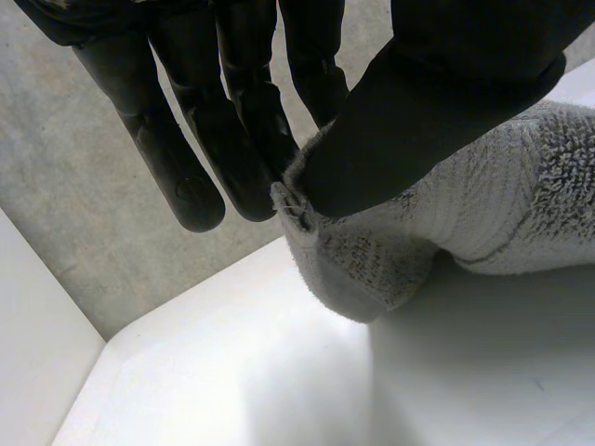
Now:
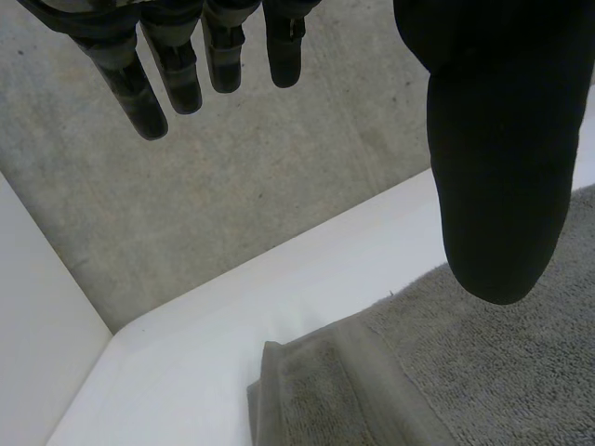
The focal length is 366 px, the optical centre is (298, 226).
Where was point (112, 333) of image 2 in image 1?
[105, 340]
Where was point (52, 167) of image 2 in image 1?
[32, 171]
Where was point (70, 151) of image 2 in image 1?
[51, 153]
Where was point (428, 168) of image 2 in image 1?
hidden
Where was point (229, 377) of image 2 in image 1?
[235, 377]
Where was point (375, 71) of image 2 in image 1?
[362, 60]
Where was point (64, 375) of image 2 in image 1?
[58, 387]
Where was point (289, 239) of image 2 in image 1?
[283, 234]
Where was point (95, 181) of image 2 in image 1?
[79, 184]
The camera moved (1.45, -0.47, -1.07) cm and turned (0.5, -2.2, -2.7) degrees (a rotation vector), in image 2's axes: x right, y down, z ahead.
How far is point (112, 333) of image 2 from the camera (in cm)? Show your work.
Same point in image 1: (105, 340)
Lens distortion: small
With the camera's turn undone = (105, 340) rotated by (-0.5, 2.2, 2.7) degrees = (117, 333)
Disparity in x = 117 - 112 = 5 px, too small to triangulate
Depth by eye: about 66.9 cm
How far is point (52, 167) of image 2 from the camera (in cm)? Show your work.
Same point in image 1: (32, 171)
Lens distortion: small
With the camera's turn undone = (32, 171) rotated by (-0.5, 2.2, 2.7) degrees = (56, 164)
Disparity in x = 56 - 52 = 4 px, too small to triangulate
Depth by eye: about 60.3 cm
